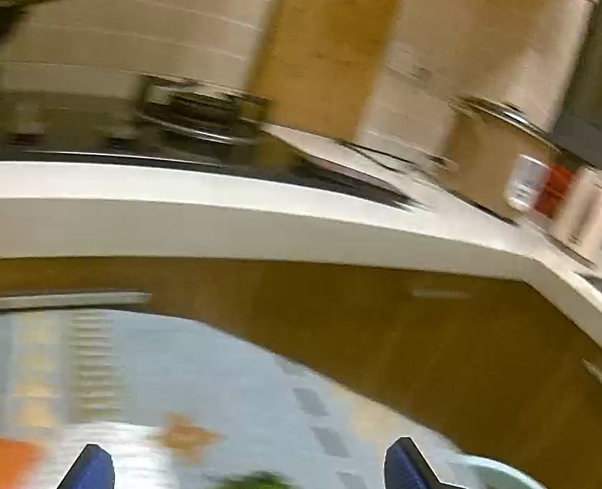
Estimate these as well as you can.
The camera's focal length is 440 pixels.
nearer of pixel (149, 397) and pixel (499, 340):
Pixel (149, 397).
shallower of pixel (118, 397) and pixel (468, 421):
Pixel (118, 397).
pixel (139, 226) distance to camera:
332 mm.
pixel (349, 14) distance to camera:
946 mm.
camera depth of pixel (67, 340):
297 mm.
